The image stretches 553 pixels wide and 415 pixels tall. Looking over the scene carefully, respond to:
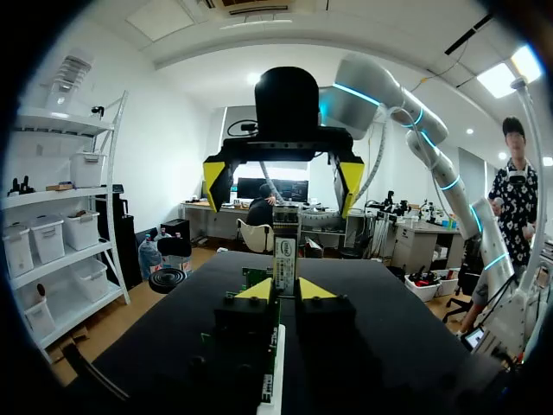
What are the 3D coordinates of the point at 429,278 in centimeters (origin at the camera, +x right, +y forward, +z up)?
(158.0, 140.7, -73.4)

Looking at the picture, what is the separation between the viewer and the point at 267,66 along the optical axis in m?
1.750

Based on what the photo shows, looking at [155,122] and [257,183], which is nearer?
[155,122]

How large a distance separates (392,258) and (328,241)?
1191mm

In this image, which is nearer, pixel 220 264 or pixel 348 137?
pixel 348 137

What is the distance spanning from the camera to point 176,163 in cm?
235.3

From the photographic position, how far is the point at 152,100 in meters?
1.542

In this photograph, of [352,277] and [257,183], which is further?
[257,183]

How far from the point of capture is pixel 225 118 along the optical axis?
3.044m

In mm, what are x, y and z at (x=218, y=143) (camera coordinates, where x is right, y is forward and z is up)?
(-1251, 3090, 1285)

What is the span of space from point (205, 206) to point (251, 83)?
197.8cm

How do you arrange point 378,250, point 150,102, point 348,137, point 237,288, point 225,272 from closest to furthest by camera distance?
point 348,137, point 237,288, point 225,272, point 150,102, point 378,250

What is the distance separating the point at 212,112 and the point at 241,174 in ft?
4.814

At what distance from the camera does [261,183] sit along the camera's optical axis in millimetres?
2908

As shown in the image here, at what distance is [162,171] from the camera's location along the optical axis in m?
2.065

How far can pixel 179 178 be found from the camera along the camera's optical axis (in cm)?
247.2

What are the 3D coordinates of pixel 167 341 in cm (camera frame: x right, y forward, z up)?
(-21.3, 21.3, -23.5)

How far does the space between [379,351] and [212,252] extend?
2.708 metres

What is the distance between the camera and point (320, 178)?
2.969 metres

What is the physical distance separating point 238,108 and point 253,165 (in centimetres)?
120.5

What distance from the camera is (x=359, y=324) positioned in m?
0.318

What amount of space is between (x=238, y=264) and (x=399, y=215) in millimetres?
2052

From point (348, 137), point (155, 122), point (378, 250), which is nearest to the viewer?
point (348, 137)
